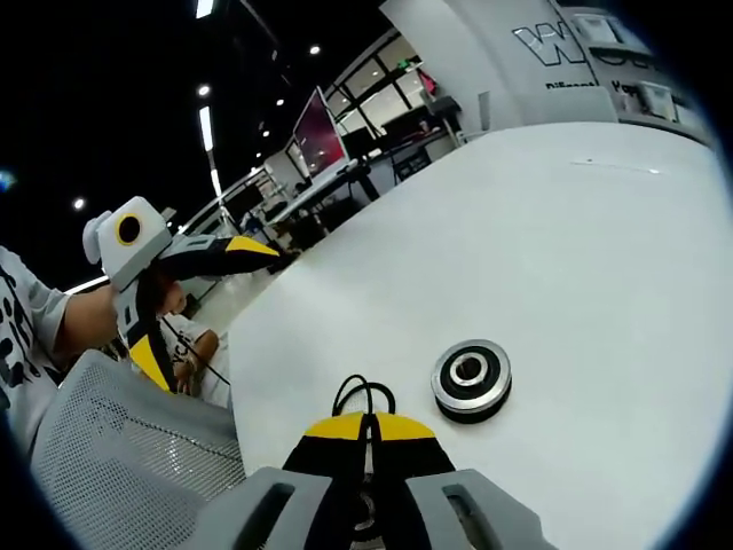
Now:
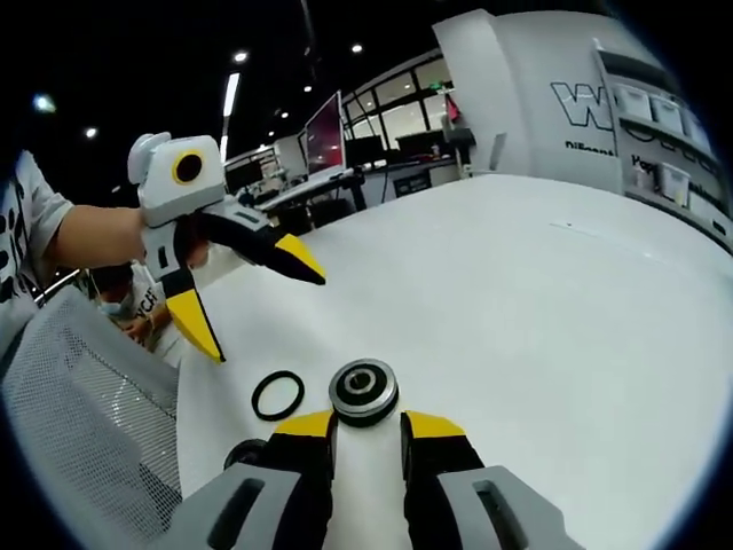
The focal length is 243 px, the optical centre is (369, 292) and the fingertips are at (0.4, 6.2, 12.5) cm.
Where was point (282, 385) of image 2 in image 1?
[358, 397]
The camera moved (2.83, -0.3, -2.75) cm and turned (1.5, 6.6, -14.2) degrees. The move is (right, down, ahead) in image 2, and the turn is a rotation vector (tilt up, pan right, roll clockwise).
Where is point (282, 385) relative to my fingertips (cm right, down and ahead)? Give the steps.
Same point in image 1: (358, 397)
Lens distortion: too large to triangulate
Depth by eye: about 17.1 cm
Right of the camera: about -6.8 cm
Down from the camera: about 7.3 cm
Offset = (right, down, depth) - fingertips = (-6.8, 7.3, 17.1) - (0.4, 6.2, 12.5) = (-7.2, 1.1, 4.6) cm
Between the fingers? no
